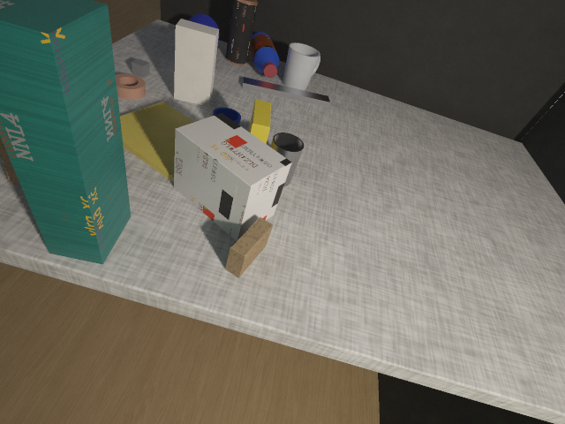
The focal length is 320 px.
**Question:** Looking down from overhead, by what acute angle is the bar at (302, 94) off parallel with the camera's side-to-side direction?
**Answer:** around 3 deg

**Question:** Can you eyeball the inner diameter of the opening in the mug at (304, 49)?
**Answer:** around 6.5 cm

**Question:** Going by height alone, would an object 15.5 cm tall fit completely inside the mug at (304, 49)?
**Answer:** no

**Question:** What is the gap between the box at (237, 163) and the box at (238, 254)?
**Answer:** around 1.0 cm

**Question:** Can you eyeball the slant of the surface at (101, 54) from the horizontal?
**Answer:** around 90 deg

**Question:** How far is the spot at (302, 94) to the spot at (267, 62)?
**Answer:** around 10.7 cm

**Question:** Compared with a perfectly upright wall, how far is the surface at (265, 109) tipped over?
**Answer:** around 89 deg

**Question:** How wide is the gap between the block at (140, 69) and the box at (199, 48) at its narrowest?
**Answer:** around 7.0 cm

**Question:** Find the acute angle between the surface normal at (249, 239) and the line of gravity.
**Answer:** around 0 deg

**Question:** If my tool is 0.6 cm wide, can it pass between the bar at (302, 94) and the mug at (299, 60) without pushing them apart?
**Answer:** yes

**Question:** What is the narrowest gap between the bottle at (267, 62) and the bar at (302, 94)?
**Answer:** around 1.8 cm

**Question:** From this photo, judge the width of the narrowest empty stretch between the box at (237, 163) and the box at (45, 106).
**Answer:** around 7.2 cm

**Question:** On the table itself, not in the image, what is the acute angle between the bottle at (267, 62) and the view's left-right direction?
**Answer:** around 79 deg

